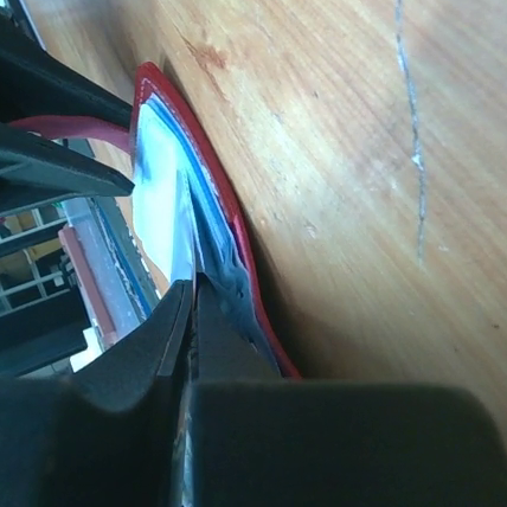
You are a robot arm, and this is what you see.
(1) How far are the pincers' tips from the red cover at (153, 83) in m?
Solution: About 0.063 m.
